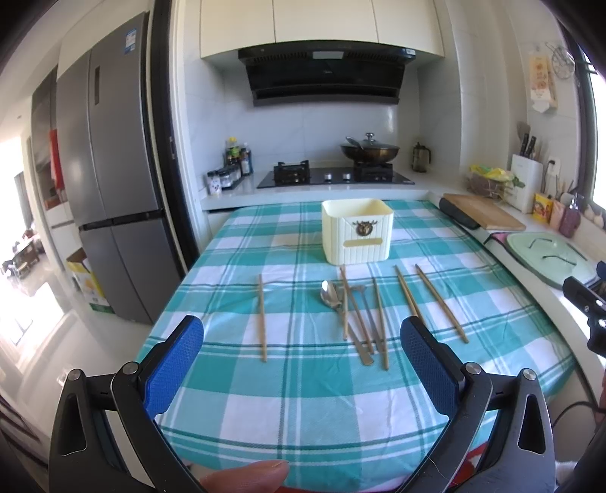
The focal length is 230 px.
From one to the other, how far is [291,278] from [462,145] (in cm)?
105.5

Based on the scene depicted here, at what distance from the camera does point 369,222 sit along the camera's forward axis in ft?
1.644

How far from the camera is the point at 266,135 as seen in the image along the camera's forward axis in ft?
4.383

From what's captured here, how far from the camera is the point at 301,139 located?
1350 millimetres

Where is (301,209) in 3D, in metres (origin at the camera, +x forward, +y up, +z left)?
(0.905, 0.162, -0.003)

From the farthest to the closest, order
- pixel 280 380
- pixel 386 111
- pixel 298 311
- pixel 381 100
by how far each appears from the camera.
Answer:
pixel 386 111, pixel 381 100, pixel 298 311, pixel 280 380

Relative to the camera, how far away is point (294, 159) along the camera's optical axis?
1.410m

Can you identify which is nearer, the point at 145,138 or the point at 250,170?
the point at 145,138

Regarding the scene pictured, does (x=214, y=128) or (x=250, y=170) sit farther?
(x=250, y=170)

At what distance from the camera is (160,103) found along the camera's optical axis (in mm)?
668

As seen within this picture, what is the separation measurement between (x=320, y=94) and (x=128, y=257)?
1.435 metres

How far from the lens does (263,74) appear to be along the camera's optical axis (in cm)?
99.2

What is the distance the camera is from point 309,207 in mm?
908

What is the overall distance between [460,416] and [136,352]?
1664 millimetres

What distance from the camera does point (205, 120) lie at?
957 mm

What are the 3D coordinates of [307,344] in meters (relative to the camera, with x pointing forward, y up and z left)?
(0.360, -0.153, -0.010)

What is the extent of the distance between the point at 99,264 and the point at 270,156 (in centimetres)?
134.5
